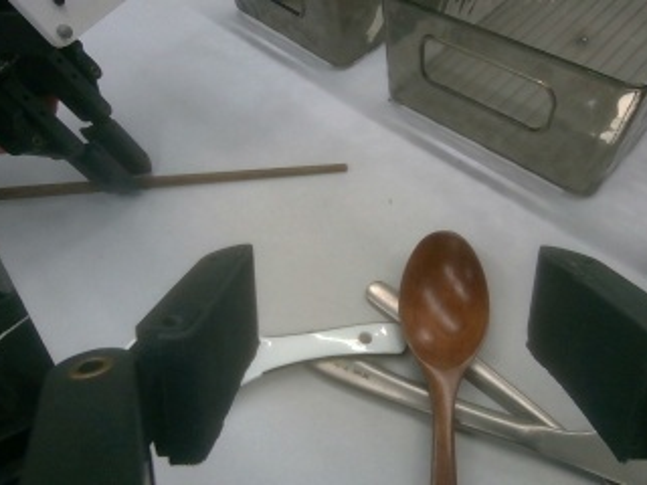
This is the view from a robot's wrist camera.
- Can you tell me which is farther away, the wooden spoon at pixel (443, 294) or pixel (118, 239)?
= pixel (118, 239)
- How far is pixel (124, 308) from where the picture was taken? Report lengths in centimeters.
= 25
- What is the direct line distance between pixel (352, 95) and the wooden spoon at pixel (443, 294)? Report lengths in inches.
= 7
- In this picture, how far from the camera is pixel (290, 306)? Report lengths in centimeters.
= 23
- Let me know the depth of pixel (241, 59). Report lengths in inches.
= 14
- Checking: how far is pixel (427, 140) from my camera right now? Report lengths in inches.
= 11
